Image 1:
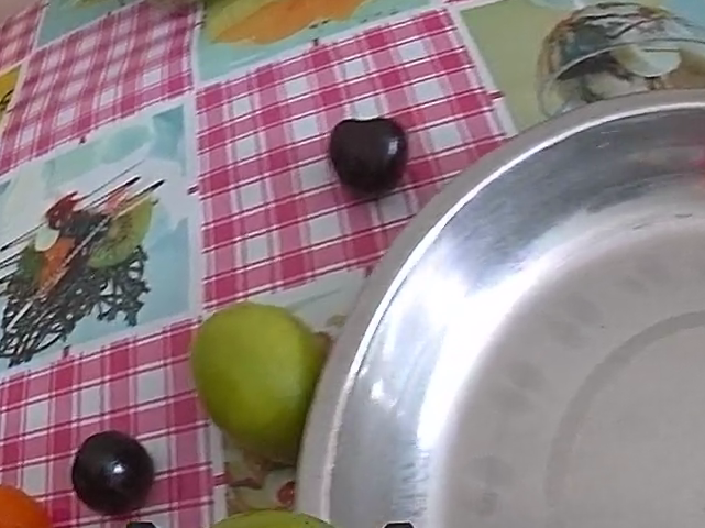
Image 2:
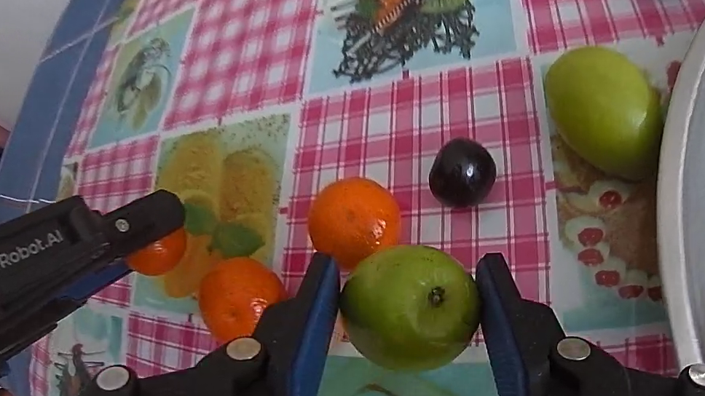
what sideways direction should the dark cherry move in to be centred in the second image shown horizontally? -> Left
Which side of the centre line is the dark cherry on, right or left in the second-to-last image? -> Left
